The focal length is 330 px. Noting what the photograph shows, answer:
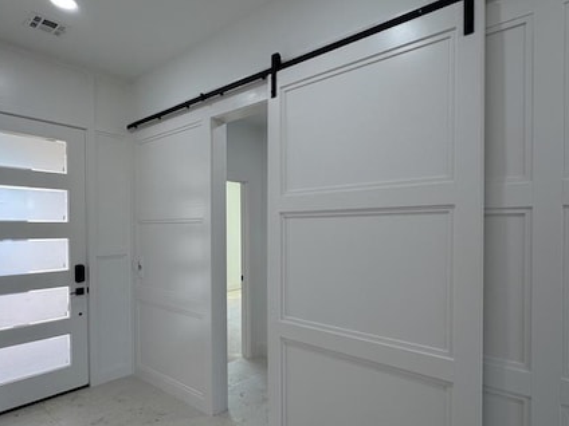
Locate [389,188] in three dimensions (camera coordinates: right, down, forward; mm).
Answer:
(531, -116, 1582)

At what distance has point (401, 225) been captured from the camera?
1543 millimetres

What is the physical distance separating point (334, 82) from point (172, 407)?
2776 mm

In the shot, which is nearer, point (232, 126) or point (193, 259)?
point (193, 259)

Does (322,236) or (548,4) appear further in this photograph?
(322,236)

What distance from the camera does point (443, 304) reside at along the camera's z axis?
4.57 ft

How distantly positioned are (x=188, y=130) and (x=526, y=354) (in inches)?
107

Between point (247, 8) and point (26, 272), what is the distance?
273 cm

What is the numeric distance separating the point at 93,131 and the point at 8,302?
162 cm

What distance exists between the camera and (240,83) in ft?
7.78

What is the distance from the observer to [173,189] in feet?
9.86

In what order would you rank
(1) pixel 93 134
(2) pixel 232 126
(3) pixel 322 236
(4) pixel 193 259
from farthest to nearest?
(2) pixel 232 126, (1) pixel 93 134, (4) pixel 193 259, (3) pixel 322 236

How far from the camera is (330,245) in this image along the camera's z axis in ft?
5.95

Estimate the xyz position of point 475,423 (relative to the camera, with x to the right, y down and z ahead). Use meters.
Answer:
(0.82, 0.90, 1.26)

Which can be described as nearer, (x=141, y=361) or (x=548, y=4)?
(x=548, y=4)

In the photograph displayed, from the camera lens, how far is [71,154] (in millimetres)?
3184

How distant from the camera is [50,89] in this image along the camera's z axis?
3106mm

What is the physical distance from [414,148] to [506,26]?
60 centimetres

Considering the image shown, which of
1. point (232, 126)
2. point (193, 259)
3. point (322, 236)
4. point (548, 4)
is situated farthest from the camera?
point (232, 126)

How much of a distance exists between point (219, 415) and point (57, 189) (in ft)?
7.83

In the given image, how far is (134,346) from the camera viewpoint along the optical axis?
3.39m

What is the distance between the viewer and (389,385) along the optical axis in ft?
5.12

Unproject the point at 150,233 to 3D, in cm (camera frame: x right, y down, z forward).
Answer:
(-124, 22, 325)
